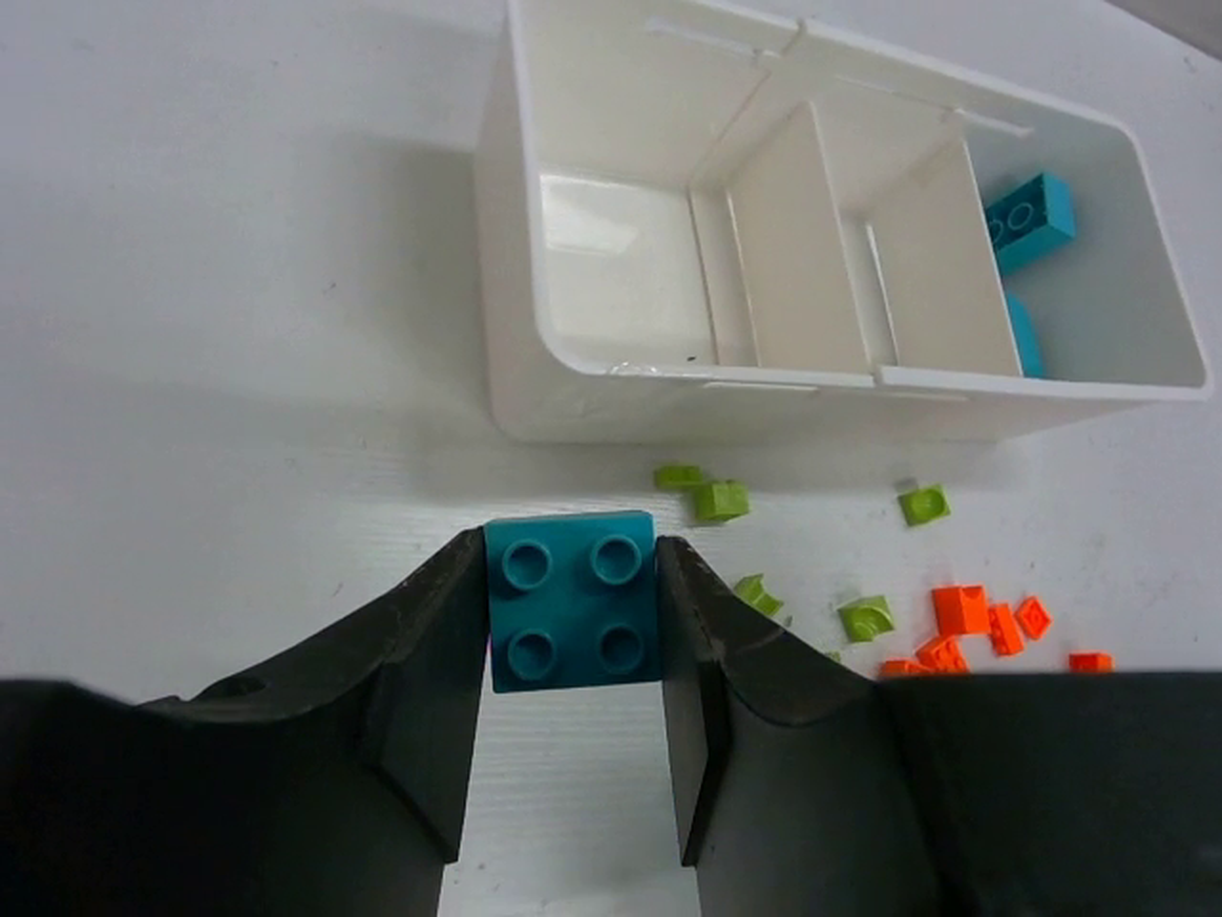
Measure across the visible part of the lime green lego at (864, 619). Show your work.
Actual size ≈ 2.1 cm
Edges: (844, 627), (888, 611)
Size in the image = sqrt((888 - 844)^2 + (627 - 611)^2) = 47 px
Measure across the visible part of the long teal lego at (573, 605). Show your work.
Actual size ≈ 3.1 cm
Edges: (568, 517), (578, 687)
Size in the image = sqrt((578 - 568)^2 + (687 - 517)^2) = 170 px
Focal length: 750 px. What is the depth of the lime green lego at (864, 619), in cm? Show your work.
Distance from the camera = focal length * actual size / size in the image = 750 * 2.1 / 47 = 33.5 cm
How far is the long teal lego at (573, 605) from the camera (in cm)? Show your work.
Distance from the camera = focal length * actual size / size in the image = 750 * 3.1 / 170 = 13.7 cm
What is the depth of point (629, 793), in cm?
26.9
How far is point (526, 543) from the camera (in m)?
0.14
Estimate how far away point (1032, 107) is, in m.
0.33
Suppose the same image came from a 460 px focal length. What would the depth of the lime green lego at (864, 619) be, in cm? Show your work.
Distance from the camera = focal length * actual size / size in the image = 460 * 2.1 / 47 = 20.6 cm
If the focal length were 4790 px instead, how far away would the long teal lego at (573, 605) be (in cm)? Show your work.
Distance from the camera = focal length * actual size / size in the image = 4790 * 3.1 / 170 = 87.3 cm
